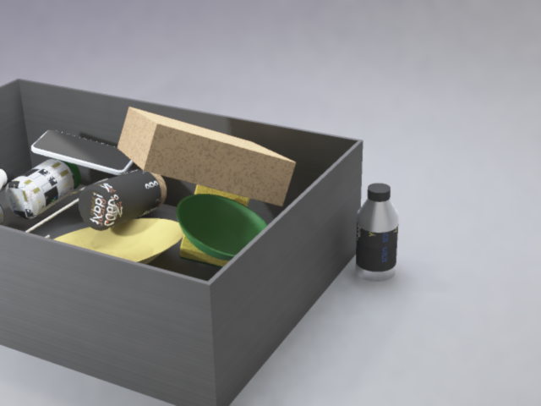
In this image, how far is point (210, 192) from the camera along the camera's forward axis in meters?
1.186

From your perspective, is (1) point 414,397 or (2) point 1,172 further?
(2) point 1,172

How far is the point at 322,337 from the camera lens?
1.071m

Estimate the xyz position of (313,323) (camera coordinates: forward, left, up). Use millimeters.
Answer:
(1098, -53, -150)

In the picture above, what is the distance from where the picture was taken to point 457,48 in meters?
2.091

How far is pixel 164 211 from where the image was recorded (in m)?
1.366

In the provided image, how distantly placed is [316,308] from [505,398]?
26.8cm

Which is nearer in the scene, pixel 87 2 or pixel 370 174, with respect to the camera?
pixel 370 174

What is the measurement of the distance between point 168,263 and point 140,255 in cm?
4.9

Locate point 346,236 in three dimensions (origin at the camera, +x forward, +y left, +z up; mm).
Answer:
(1195, -103, -45)

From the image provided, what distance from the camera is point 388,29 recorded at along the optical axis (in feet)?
7.369

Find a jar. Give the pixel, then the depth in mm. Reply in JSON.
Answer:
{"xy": [121, 199], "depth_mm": 1237}

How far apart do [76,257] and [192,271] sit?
0.287m

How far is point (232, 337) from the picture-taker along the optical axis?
3.068ft

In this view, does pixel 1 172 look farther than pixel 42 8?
No

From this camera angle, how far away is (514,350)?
1042 millimetres

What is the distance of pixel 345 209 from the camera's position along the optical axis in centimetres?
117.1

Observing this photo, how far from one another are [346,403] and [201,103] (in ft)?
3.140
